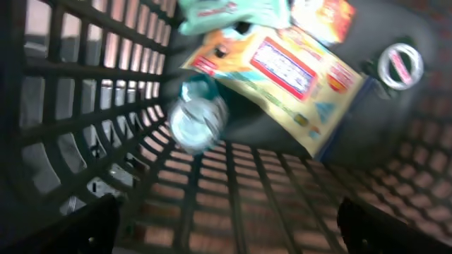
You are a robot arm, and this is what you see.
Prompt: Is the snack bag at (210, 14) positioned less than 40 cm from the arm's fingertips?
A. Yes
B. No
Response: A.

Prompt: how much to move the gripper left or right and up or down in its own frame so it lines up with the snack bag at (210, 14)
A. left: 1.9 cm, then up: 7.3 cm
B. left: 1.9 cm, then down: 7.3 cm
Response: A.

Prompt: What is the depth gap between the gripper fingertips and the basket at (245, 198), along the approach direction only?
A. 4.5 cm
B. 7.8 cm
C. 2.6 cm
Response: B.

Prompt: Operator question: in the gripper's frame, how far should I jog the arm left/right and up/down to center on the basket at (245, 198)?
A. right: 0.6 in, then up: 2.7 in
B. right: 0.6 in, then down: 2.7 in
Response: B.

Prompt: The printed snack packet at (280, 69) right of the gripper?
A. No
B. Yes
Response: B.

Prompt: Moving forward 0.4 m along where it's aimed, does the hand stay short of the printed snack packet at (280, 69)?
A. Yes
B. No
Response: B.

